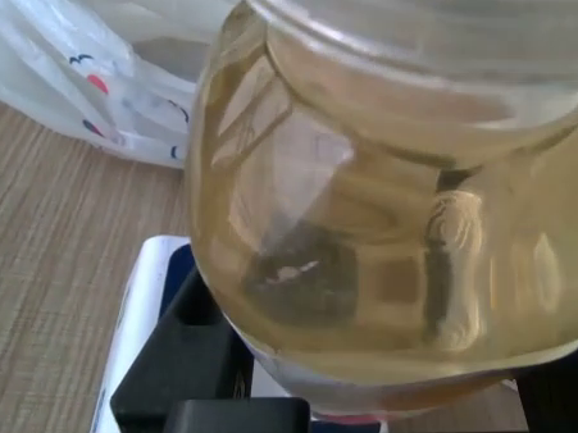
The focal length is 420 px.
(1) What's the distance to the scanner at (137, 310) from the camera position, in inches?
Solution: 6.3 in.
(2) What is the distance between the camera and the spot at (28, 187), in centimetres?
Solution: 23.0 cm.
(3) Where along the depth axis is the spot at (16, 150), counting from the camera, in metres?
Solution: 0.239 m.
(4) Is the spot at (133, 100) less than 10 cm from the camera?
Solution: No.
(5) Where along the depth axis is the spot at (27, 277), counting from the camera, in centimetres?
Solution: 20.5 cm.
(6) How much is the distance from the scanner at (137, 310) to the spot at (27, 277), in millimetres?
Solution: 79 mm.
